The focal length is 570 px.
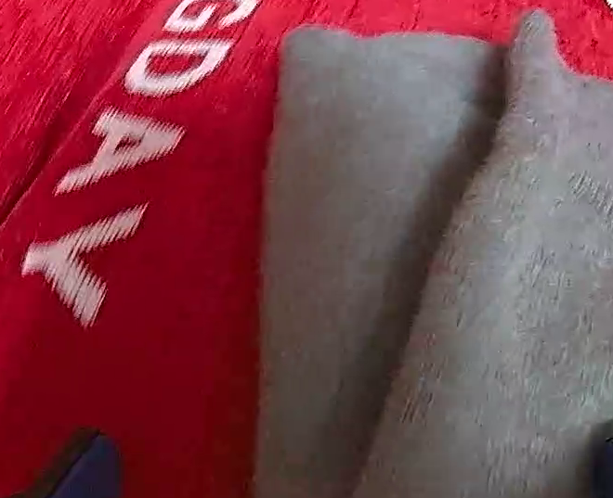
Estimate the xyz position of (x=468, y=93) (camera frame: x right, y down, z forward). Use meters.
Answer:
(0.043, -0.042, 0.147)

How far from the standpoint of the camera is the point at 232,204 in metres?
0.146

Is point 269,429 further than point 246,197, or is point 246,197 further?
point 246,197

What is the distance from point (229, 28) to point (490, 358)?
144 millimetres

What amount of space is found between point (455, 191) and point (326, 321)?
44mm

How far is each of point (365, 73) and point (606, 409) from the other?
97 mm

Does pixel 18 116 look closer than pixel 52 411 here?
No

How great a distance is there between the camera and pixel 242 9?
0.637 ft

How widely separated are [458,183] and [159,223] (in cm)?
7.4

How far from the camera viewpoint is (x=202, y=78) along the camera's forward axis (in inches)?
6.84

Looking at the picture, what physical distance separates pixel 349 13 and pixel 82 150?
0.343 ft

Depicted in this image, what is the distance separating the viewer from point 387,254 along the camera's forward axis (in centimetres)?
11.5

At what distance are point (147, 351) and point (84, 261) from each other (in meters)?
0.030

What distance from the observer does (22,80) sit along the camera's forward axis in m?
0.165

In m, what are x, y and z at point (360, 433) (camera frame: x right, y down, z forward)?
(0.009, 0.032, 0.097)

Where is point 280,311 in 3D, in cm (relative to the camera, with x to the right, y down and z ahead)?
(-0.5, 1.2, 11.0)

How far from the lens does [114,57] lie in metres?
0.186

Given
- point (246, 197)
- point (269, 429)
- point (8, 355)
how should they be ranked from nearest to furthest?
point (269, 429)
point (8, 355)
point (246, 197)

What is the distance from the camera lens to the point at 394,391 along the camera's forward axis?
0.098 m

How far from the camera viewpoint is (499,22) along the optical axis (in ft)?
0.678

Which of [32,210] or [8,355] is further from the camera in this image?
[32,210]

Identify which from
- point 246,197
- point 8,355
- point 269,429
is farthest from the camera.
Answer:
point 246,197

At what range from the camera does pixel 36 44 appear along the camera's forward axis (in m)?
0.172
